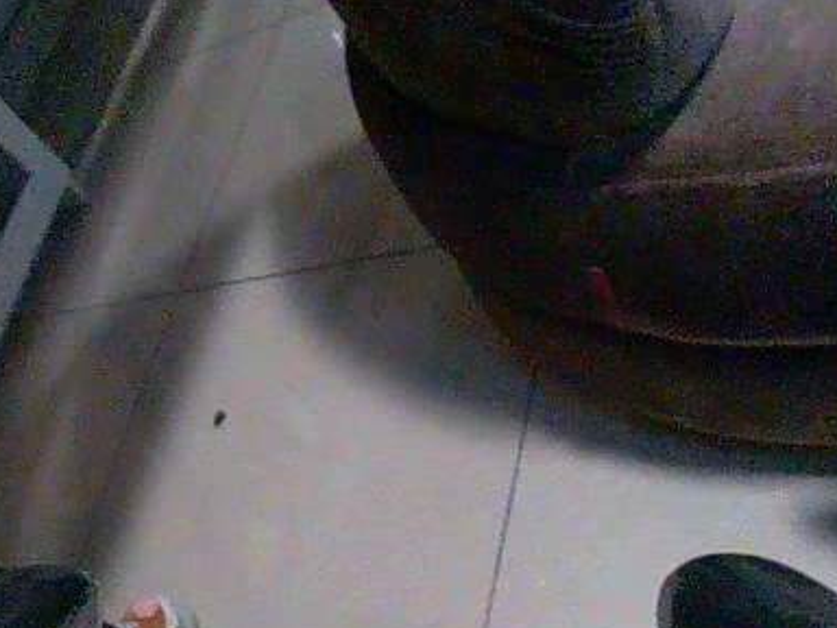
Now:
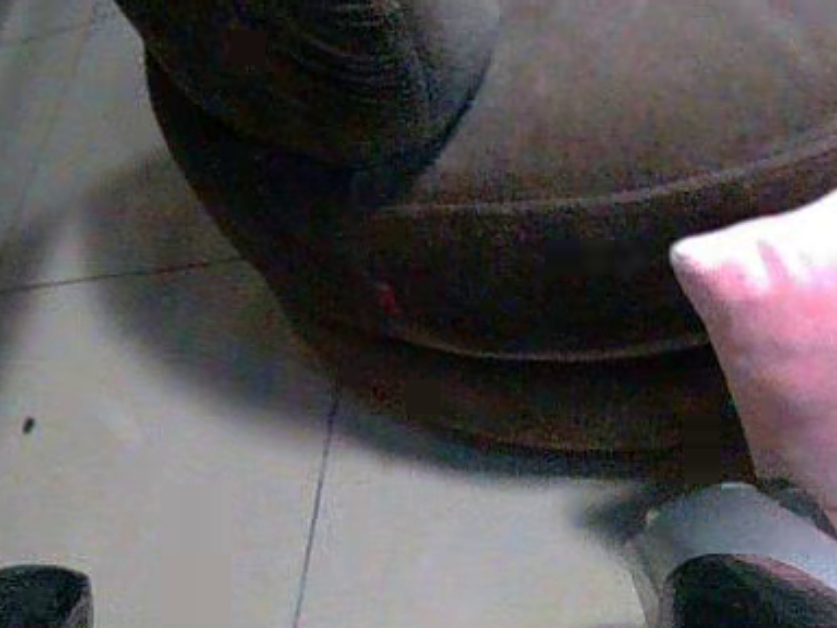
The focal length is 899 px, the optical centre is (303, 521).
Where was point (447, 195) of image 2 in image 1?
[679, 168]
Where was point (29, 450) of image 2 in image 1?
[219, 443]
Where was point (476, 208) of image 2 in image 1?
[710, 181]
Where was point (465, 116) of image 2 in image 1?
[702, 81]
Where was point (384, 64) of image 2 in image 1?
[620, 29]
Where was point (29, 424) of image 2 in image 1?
[219, 417]
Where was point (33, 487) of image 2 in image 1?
[224, 479]
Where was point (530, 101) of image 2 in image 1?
[780, 58]
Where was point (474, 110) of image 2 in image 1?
[712, 73]
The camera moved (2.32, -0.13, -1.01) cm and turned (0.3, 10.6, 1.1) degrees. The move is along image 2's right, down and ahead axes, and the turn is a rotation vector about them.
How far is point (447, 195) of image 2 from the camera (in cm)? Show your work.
Match in image 1: (679, 168)
Lens distortion: small
Corrected for the turn = (679, 168) rotated by (-0.3, -10.6, -1.1) degrees = (489, 188)
Parallax in x = 489 - 447 = 42 px
Pixels from centre = 489 - 303 = 186 px
Depth = (focal length × move right - pixels from centre × move ahead) / parallax = (899 × 2.32 - 186 × (-1.01)) / 42 = (2085.68 - (-187.86)) / 42 = 2273.54 / 42 = 54.1 cm
